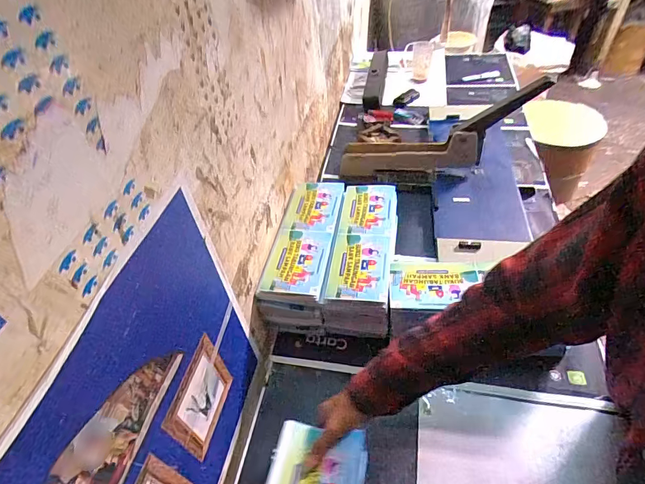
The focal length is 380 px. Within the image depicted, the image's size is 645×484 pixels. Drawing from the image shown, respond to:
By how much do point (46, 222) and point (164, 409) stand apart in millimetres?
263

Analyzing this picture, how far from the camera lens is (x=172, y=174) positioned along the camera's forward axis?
0.418 meters

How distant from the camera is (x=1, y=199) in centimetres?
24.1

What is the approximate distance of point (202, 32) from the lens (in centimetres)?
45.8

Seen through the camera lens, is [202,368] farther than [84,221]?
Yes

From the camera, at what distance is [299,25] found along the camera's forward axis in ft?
2.701

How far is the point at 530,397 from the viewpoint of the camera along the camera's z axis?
2.135 ft

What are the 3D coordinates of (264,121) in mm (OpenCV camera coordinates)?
(-104, -215, 685)

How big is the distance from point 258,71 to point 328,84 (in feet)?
1.931

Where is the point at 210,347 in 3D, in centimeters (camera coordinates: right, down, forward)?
(-15.6, 14.6, 53.2)

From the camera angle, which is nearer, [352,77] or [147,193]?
[147,193]

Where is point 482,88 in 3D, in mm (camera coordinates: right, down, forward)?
(634, -612, 1523)

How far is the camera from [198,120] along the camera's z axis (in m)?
0.460

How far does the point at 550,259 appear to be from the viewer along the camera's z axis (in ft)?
1.338

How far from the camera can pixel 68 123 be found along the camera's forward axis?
0.927 ft

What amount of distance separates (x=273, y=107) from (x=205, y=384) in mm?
494

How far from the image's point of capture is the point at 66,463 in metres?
0.307

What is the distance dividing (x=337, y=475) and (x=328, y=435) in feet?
0.159

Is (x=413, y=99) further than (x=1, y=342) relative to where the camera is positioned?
Yes

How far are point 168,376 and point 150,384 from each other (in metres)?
0.032

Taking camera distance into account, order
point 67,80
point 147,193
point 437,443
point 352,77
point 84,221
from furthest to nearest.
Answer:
point 352,77, point 437,443, point 147,193, point 84,221, point 67,80

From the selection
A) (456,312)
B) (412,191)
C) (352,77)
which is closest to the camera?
(456,312)

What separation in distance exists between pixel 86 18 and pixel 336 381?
63.3 centimetres
